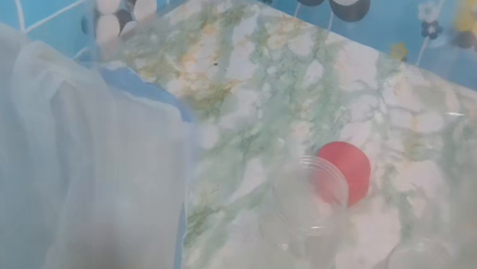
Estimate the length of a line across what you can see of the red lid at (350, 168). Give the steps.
Real size ≈ 7.4 cm
Edge pixels: (333, 142), (366, 193)
Size in pixels = √((366 − 333)² + (193 − 142)²) = 61 px
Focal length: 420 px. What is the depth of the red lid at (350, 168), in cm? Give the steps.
Depth = focal length × real size ÷ size in pixels = 420 × 7.4 ÷ 61 = 51.0 cm
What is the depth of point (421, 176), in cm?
51.8
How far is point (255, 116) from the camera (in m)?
0.572
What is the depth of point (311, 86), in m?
0.620
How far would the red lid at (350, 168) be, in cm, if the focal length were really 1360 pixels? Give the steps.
Depth = focal length × real size ÷ size in pixels = 1360 × 7.4 ÷ 61 = 165.0 cm
